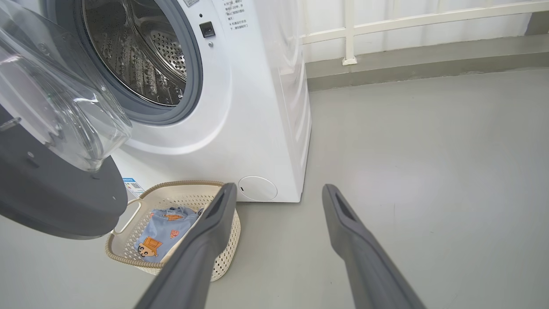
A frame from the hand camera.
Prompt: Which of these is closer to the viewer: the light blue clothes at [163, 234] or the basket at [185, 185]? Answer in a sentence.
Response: Pretty sure it's the light blue clothes.

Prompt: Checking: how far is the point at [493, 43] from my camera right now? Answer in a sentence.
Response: It's 41.7 inches away.

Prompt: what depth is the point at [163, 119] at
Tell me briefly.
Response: About 20.5 inches from the camera.

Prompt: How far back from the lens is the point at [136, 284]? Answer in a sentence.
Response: That's 20.8 inches.

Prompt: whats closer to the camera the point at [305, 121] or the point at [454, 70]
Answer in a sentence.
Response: Pretty sure it's the point at [305, 121].

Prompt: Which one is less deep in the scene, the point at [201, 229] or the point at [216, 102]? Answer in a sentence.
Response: I'd say the point at [201, 229].

